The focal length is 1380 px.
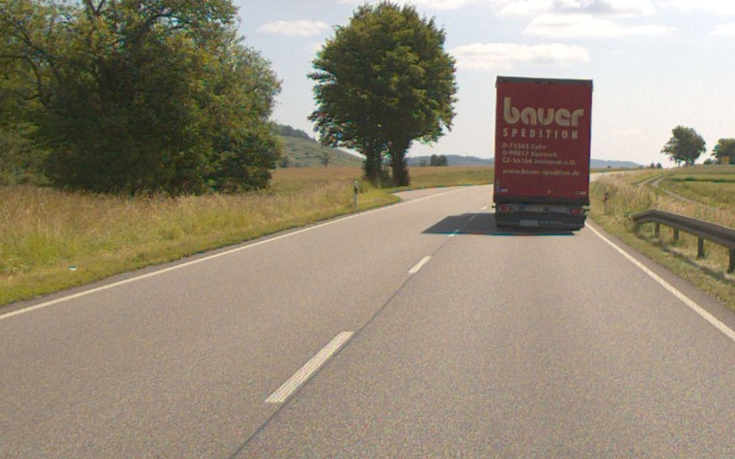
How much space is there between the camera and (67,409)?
925cm

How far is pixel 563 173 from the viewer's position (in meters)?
35.4

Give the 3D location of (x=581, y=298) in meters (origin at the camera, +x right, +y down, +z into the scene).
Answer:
(2.67, 0.83, 17.16)

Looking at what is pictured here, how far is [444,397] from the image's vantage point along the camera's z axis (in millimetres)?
9472

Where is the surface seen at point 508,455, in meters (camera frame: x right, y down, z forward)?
(0.78, 1.18, 7.58)

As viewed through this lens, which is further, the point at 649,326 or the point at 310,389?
the point at 649,326

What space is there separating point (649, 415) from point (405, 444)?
1761 millimetres

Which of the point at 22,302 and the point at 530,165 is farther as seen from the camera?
the point at 530,165

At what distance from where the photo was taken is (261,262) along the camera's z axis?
23.7 metres

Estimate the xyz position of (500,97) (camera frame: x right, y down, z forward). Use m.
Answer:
(3.41, -3.21, 35.27)

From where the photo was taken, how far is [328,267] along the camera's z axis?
22373 millimetres

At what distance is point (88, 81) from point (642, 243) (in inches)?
874

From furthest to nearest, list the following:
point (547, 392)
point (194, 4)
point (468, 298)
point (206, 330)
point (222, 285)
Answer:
point (194, 4), point (222, 285), point (468, 298), point (206, 330), point (547, 392)

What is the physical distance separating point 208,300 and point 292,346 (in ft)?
15.4

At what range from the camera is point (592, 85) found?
35260 mm

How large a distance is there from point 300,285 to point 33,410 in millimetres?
9717

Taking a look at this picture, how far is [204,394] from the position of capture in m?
9.87

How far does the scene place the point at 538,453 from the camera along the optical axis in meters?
7.61

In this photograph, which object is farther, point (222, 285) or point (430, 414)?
point (222, 285)

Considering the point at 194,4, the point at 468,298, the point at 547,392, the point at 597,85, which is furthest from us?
the point at 194,4

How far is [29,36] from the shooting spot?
46662 millimetres

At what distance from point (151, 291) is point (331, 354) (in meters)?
6.84

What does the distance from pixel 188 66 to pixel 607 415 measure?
38399 millimetres
